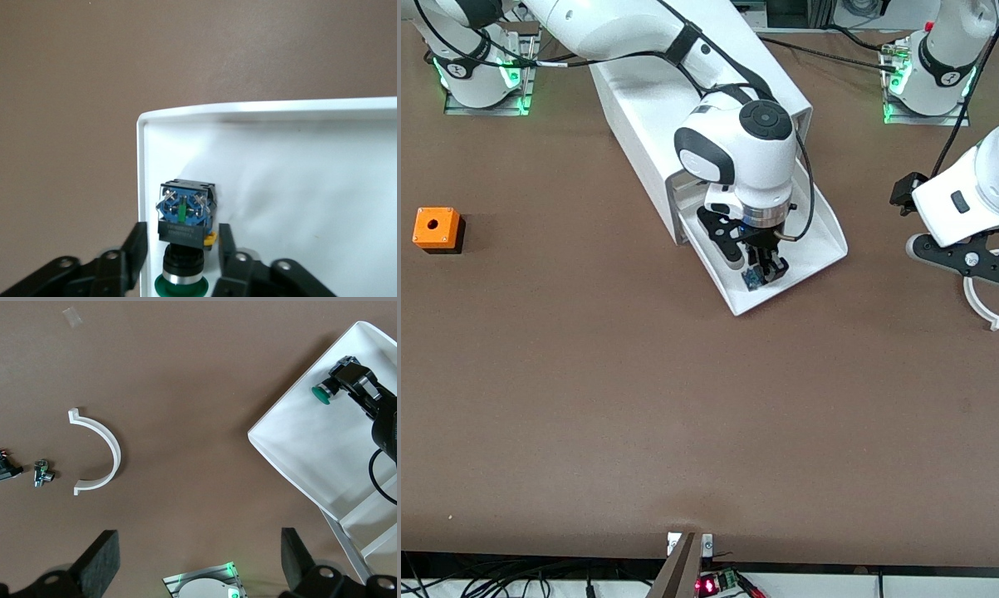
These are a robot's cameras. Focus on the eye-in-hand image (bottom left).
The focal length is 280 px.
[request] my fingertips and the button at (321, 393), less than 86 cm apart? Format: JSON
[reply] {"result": true}
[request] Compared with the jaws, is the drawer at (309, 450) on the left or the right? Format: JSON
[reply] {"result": "right"}
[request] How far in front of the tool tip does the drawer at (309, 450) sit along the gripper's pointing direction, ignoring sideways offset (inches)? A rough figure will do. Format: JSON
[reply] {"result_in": 13}
